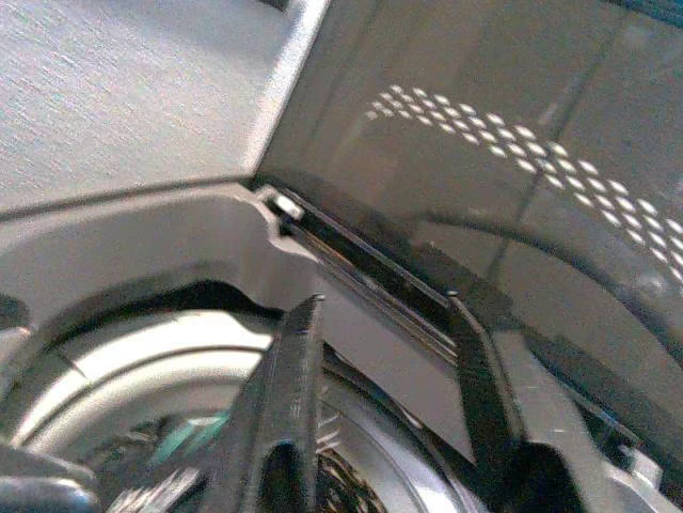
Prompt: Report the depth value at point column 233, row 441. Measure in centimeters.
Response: About 6.9 cm

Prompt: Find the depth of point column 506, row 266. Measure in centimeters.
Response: About 32.1 cm

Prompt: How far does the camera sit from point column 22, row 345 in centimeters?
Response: About 26.5 cm

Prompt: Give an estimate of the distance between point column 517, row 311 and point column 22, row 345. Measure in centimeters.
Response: About 33.2 cm

